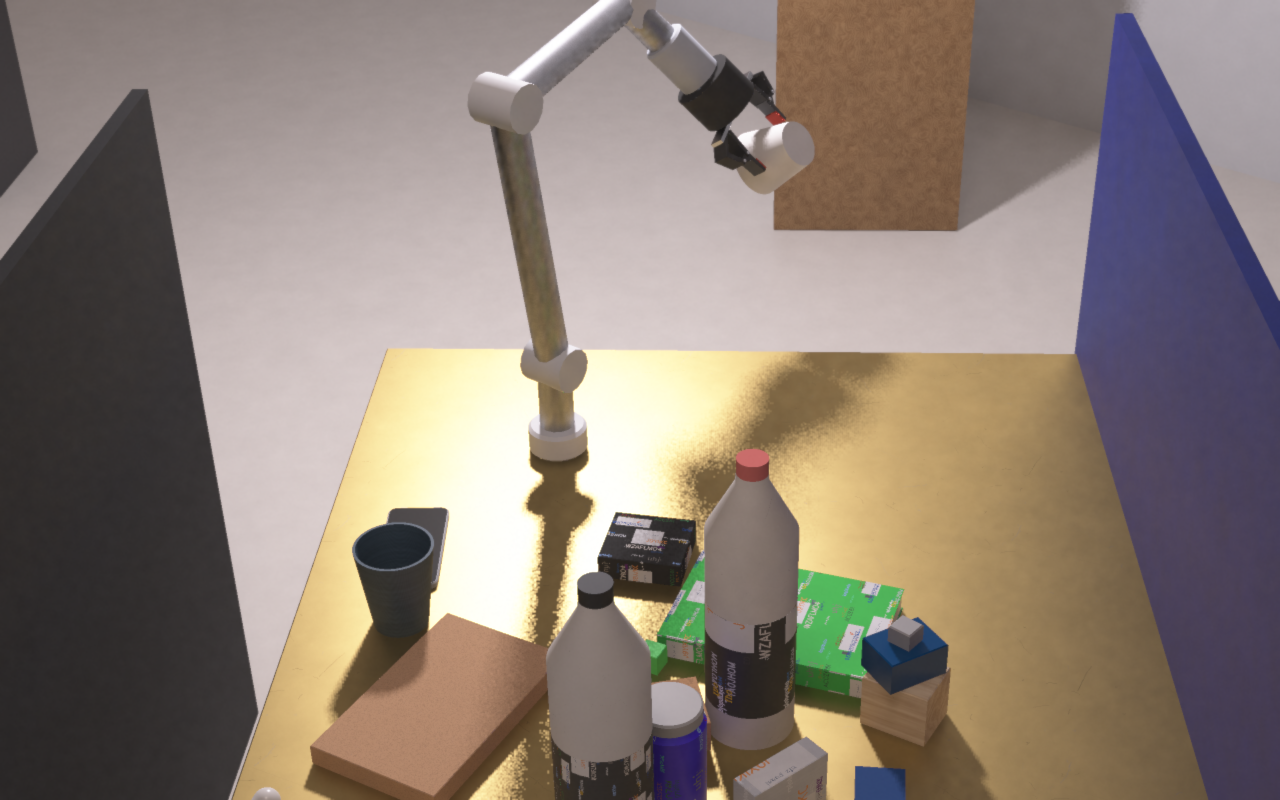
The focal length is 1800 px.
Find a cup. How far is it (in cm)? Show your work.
Location: (777, 154)
Endpoints: (767, 128), (782, 183)
Span in pixels = sqrt((782 - 767)^2 + (183 - 128)^2) = 57 px
Real span: about 7.5 cm
Distance = focal length * real span / span in pixels = 1800 * 7.5 / 57 = 236.8 cm
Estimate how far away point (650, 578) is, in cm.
196.8
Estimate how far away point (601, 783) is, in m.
1.526
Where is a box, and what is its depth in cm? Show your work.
Location: (647, 548)
Endpoints: (603, 543), (690, 553)
Span in pixels = sqrt((690 - 603)^2 + (553 - 543)^2) = 88 px
Real span: about 9.8 cm
Distance = focal length * real span / span in pixels = 1800 * 9.8 / 88 = 200.5 cm
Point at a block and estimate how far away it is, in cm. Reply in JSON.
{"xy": [905, 633], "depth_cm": 171.0}
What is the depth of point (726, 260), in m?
4.054
